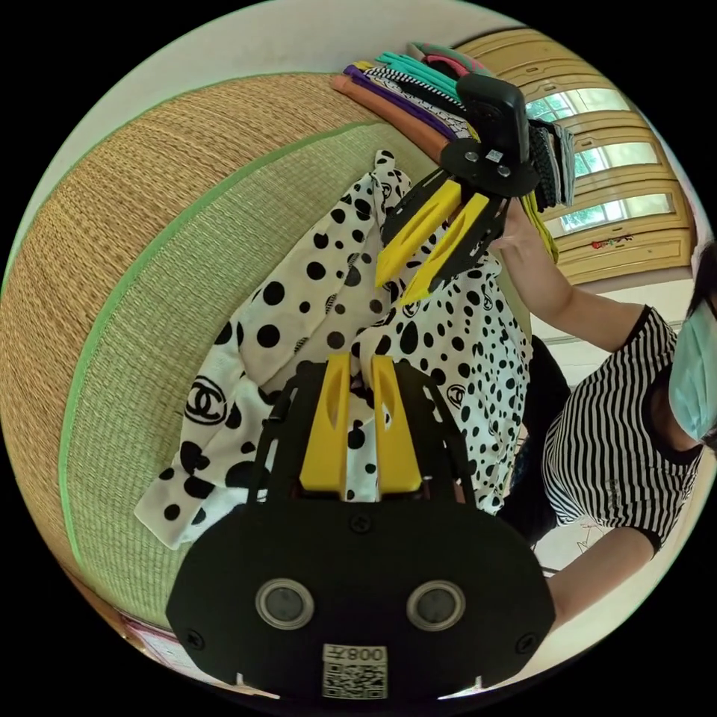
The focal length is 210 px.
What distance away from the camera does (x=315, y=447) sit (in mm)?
72

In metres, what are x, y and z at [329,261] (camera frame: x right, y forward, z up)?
(-0.038, 0.235, 0.123)

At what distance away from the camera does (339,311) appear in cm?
23.9

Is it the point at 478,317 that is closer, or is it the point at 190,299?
the point at 190,299

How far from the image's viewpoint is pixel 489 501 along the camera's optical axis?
0.40 metres

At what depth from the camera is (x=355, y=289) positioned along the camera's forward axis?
254 mm

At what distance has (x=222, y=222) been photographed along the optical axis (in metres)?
0.17

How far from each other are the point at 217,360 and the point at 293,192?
22.9 centimetres

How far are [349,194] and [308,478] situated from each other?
34.8 cm

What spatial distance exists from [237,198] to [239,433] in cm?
25.2

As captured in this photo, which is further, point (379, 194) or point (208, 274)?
point (379, 194)

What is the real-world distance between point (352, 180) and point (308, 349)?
0.959 feet

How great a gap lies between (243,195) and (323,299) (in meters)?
0.17

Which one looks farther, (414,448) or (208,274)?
(208,274)

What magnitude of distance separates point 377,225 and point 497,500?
66.3cm

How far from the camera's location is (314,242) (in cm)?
22.1

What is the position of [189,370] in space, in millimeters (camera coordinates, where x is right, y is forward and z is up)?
(-153, 149, -6)

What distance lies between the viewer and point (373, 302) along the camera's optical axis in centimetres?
26.8

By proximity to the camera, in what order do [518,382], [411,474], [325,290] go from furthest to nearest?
[518,382], [325,290], [411,474]

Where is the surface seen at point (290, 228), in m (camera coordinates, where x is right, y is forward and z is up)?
(-0.084, 0.209, 0.159)

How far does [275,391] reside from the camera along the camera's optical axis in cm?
18.7

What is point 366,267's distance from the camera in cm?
26.7

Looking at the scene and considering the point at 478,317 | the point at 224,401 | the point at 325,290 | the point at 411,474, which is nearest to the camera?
the point at 411,474
